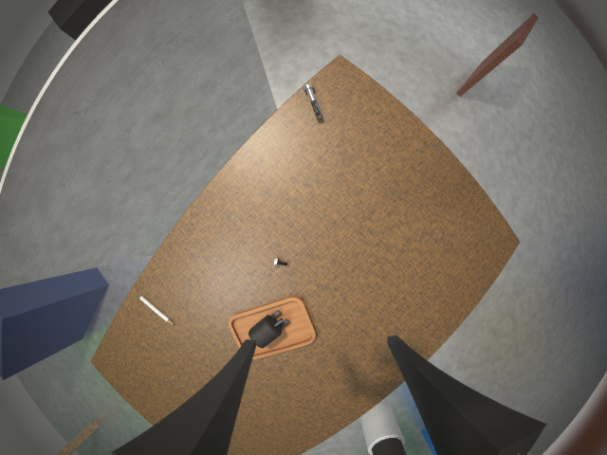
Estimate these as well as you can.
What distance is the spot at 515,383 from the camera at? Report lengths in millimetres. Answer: It's 1266 millimetres away.
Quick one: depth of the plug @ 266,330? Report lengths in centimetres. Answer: That's 38.7 centimetres.
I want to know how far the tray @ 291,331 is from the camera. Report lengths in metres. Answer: Somewhere near 0.429 metres.
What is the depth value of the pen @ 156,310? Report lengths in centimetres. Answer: Roughly 43.3 centimetres.
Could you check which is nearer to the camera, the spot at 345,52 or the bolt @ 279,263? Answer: The closer one is the bolt @ 279,263.
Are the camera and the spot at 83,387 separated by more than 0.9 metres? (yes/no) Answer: Yes
